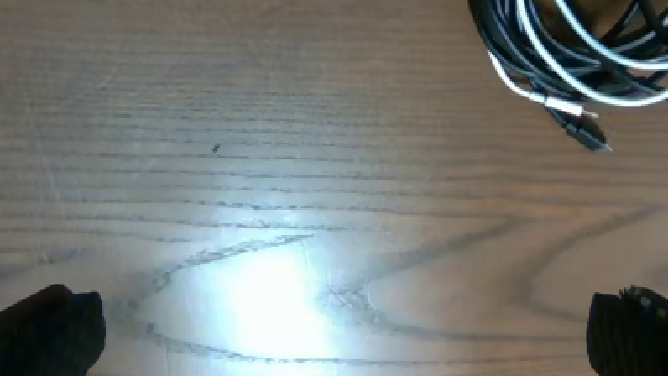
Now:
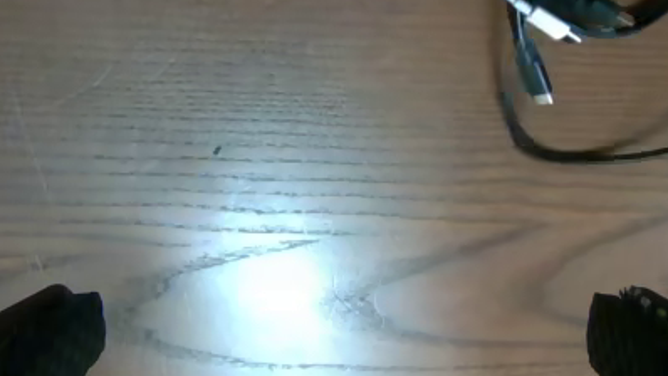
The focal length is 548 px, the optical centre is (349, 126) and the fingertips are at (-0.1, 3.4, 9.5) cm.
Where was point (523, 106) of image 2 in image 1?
[509, 106]
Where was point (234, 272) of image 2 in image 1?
[232, 267]
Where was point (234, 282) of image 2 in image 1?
[232, 277]
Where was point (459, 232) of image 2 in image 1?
[447, 227]
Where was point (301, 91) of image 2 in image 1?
[295, 91]
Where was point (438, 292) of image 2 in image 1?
[429, 286]
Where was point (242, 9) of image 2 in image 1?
[239, 14]
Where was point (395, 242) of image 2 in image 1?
[386, 237]
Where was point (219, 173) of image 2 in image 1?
[217, 170]
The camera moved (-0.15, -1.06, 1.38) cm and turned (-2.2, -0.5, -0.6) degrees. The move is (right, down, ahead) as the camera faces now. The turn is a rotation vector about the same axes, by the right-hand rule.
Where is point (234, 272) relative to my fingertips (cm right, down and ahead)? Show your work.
Match in image 1: (232, 267)
Lens distortion: small
With the camera's turn undone = (232, 267) rotated by (2.2, 0.5, 0.6) degrees = (237, 243)
Shift in y = 243 - 272 = -29 px
Pixels from centre = 243 - 126 = 117 px
Depth = (focal length * move down - pixels from centre * move ahead) / shift = (548 * (-1.06) - 117 * 1.38) / (-29) = (-580.88 - 161.46) / (-29) = -742.34 / (-29) = 25.6 cm
Right of the camera = (x - centre x) * depth / focal length = (234 - 349) * 25.6 / 548 = -5.4 cm
Down from the camera = (y - centre y) * depth / focal length = (272 - 126) * 25.6 / 548 = 6.8 cm
From the fingertips = (right, down, depth) - fingertips = (-5.4, 6.8, 25.6) - (-0.1, 3.4, 9.5) = (-5.3, 3.4, 16.1) cm
Between the fingers? no
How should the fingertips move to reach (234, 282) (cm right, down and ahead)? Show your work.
Match in image 1: (232, 277)
Lens distortion: small
With the camera's turn undone = (232, 277) rotated by (2.2, 0.5, 0.6) degrees = (237, 253)
Shift in y = 253 - 282 = -29 px
Pixels from centre = 253 - 126 = 127 px
Depth = (focal length * move down - pixels from centre * move ahead) / shift = (548 * (-1.06) - 127 * 1.38) / (-29) = (-580.88 - 175.26) / (-29) = -756.14 / (-29) = 26.1 cm
Right of the camera = (x - centre x) * depth / focal length = (234 - 349) * 26.1 / 548 = -5.5 cm
Down from the camera = (y - centre y) * depth / focal length = (282 - 126) * 26.1 / 548 = 7.4 cm
From the fingertips = (right, down, depth) - fingertips = (-5.5, 7.4, 26.1) - (-0.1, 3.4, 9.5) = (-5.4, 4.0, 16.6) cm
Between the fingers? no
